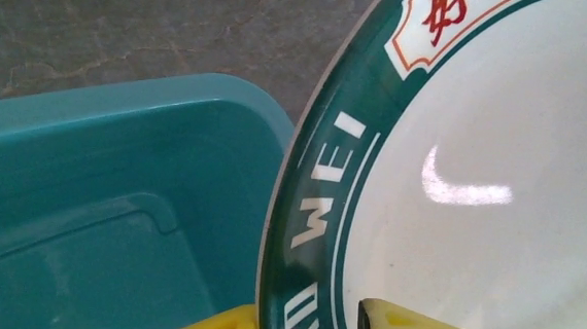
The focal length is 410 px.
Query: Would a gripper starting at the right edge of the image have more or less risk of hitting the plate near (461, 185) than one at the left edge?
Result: More.
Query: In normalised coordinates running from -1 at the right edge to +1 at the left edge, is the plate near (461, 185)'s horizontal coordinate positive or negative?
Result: Negative.
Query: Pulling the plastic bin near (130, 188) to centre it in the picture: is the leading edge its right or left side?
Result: Right.
